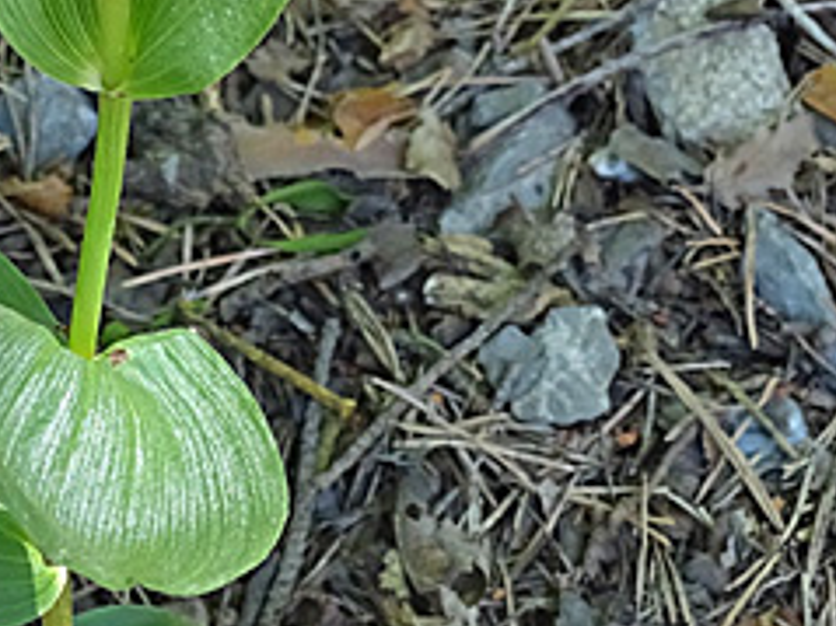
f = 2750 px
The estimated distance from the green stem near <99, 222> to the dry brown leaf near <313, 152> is 0.12 m.
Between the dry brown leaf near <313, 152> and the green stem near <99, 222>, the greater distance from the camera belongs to the dry brown leaf.
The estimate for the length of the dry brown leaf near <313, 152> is 0.03 m.
